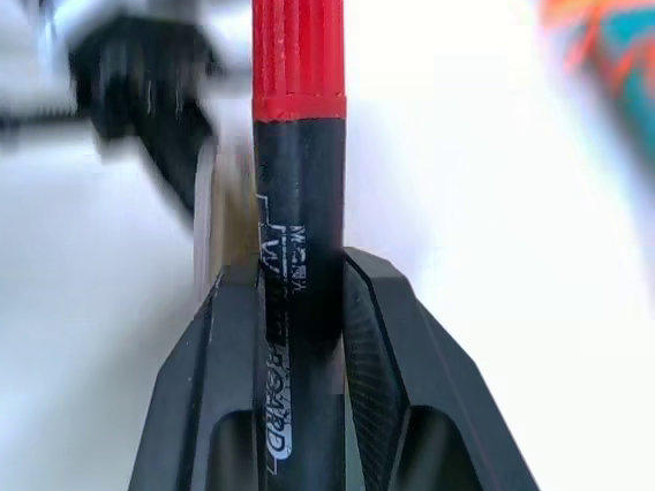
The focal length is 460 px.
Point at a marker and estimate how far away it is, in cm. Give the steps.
Position in the image: (298, 32)
Edge pixels: (260, 228), (343, 228)
Span in pixels = 343 − 260 = 83 px
True span ≈ 1.6 cm
Depth = focal length × true span / span in pixels = 460 × 1.6 / 83 = 8.9 cm
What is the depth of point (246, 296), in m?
0.075
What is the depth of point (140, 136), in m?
0.181
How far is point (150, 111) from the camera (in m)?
0.177
